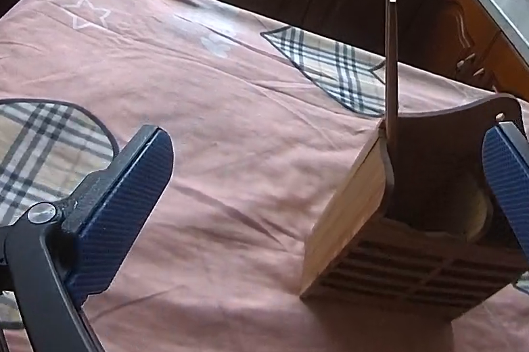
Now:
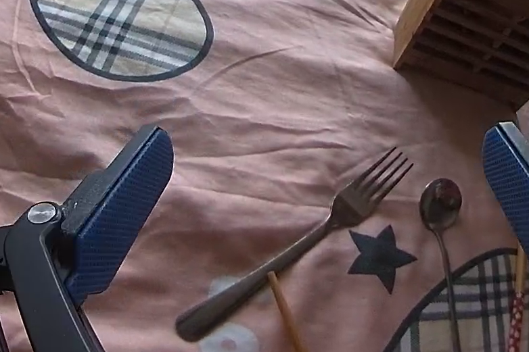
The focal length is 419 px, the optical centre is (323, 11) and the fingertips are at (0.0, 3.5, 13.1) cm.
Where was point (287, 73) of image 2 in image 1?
[164, 322]
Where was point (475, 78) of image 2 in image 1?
[400, 304]
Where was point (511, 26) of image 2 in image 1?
[440, 267]
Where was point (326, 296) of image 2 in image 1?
out of view
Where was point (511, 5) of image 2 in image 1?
[439, 253]
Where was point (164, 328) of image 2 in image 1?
out of view
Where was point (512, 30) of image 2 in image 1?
[442, 270]
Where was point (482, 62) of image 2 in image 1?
[407, 294]
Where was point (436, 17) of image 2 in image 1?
[346, 265]
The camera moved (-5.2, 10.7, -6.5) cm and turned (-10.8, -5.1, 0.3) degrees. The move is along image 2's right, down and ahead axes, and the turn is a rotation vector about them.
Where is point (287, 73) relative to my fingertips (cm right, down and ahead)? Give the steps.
Match in image 1: (164, 322)
Lens distortion: too large to triangulate
Depth by eye ≈ 29.5 cm
Right of the camera = (x − centre x) × depth / focal length = (287 − 323) × 29.5 / 419 = -2.5 cm
Down from the camera = (y − centre y) × depth / focal length = (73 − 11) × 29.5 / 419 = 4.4 cm
Offset = (right, down, depth) − fingertips = (-2.5, 4.4, 29.5) − (0.0, 3.5, 13.1) = (-2.5, 0.9, 16.4) cm
Between the fingers? no
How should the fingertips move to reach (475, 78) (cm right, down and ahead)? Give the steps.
Match in image 1: (400, 304)
Lens distortion: too large to triangulate
Depth by eye ≈ 34.4 cm
Right of the camera ≈ 13.2 cm
Down from the camera ≈ 5.8 cm
Offset = (right, down, depth) − fingertips = (13.2, 5.8, 34.4) − (0.0, 3.5, 13.1) = (13.2, 2.3, 21.3) cm
Between the fingers? no
